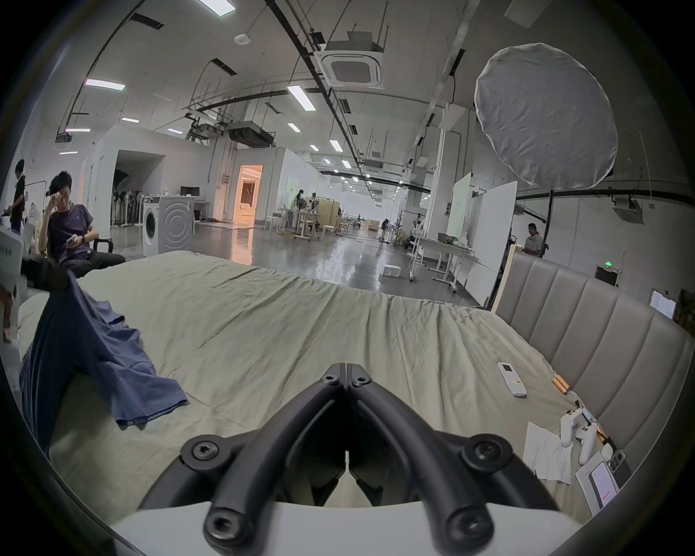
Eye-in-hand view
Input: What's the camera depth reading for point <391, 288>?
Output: 272 cm
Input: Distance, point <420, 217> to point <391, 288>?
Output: 500 cm
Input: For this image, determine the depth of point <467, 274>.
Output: 317 cm
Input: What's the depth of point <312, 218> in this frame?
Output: 630 cm
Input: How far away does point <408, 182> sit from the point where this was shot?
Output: 682 cm
